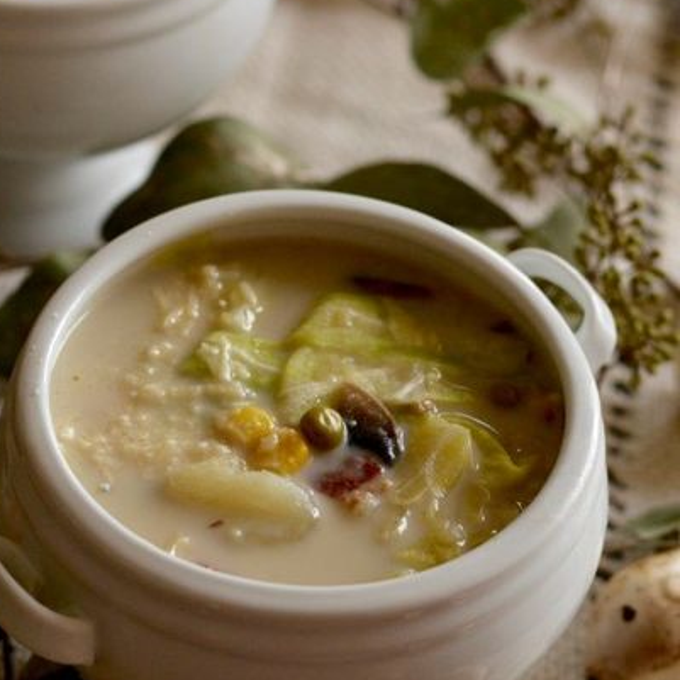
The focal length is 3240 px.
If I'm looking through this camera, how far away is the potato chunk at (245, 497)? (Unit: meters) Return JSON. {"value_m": 0.616}
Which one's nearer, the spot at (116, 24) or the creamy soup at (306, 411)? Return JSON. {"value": "creamy soup at (306, 411)"}
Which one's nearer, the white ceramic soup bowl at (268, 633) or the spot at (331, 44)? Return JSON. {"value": "white ceramic soup bowl at (268, 633)"}
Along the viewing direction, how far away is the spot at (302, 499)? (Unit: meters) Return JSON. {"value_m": 0.617}
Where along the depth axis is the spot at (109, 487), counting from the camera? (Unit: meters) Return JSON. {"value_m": 0.620}
